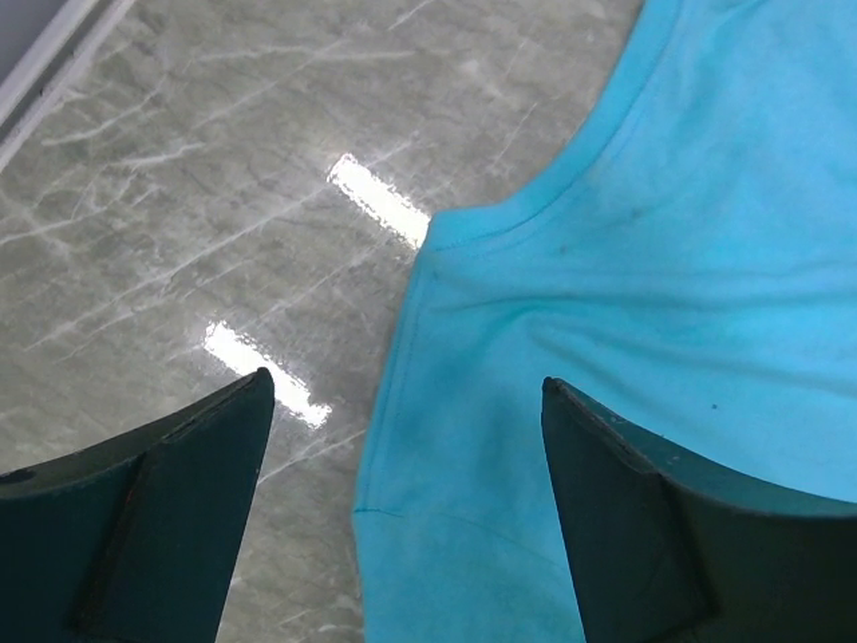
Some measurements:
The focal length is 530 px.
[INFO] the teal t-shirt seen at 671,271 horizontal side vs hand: right
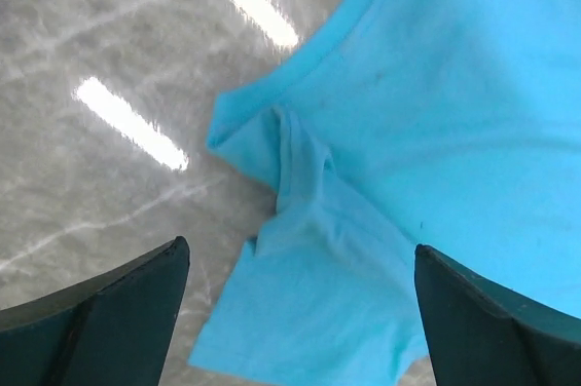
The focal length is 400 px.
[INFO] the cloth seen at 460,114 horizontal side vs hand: right
